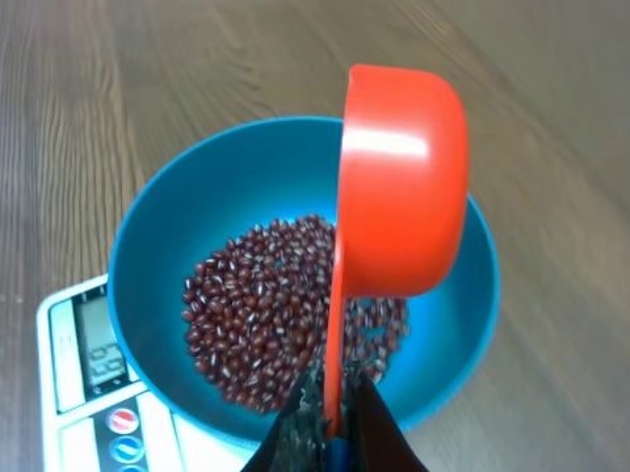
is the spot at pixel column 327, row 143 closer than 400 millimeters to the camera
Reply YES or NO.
YES
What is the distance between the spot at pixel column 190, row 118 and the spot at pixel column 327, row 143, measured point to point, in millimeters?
191 millimeters
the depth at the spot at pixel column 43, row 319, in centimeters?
25.9 centimeters
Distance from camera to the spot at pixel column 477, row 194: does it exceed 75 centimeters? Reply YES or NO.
NO
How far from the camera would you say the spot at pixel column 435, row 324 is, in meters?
0.217 meters
